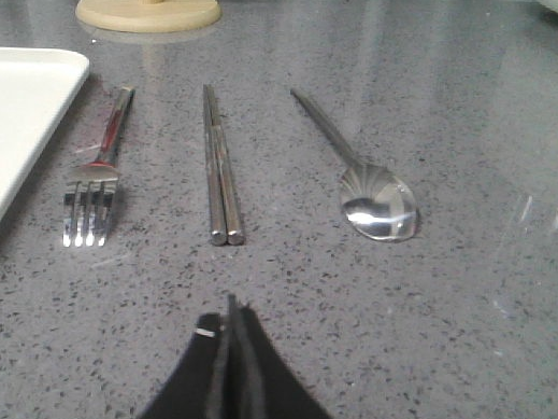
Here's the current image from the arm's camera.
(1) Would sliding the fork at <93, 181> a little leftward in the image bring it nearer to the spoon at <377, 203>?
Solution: no
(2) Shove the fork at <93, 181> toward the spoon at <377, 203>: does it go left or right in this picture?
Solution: right
